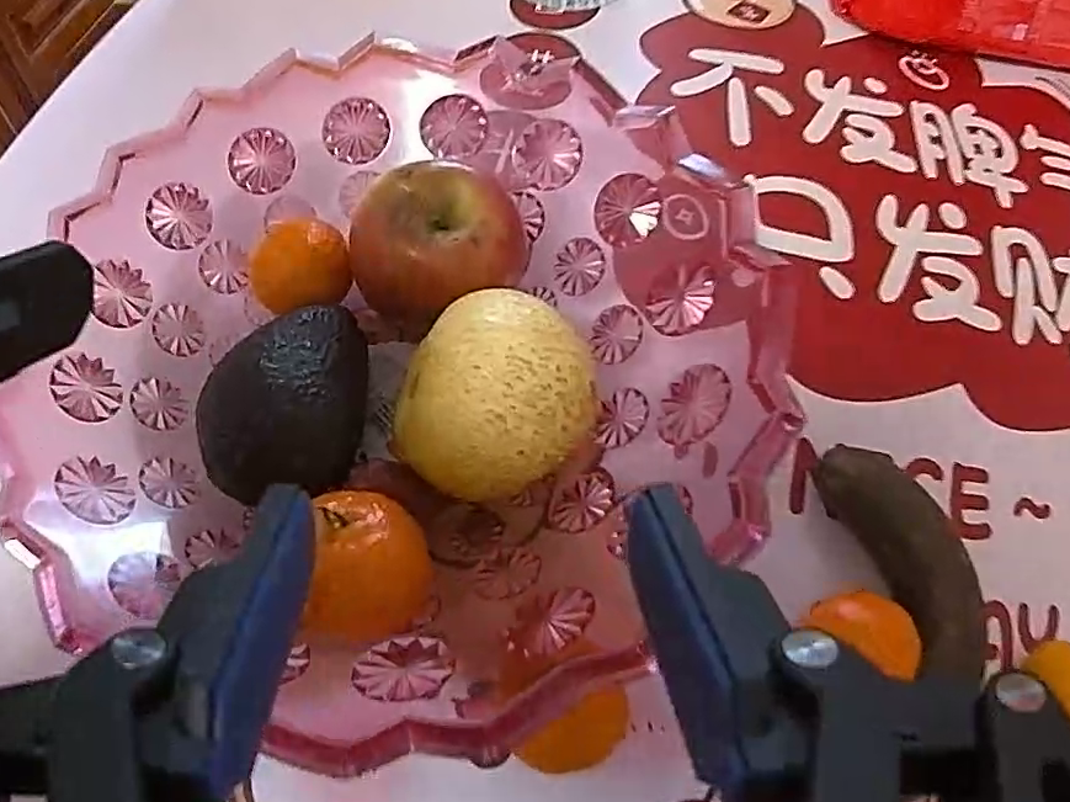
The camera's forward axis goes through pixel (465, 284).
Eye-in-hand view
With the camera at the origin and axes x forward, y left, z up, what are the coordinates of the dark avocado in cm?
(23.4, 5.9, -3.1)
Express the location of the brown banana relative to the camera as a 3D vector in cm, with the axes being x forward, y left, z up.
(21.5, -15.1, -8.5)
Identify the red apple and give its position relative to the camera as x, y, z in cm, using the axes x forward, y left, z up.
(26.1, 1.1, 2.7)
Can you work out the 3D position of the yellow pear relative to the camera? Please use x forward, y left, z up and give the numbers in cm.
(21.4, -0.7, -2.5)
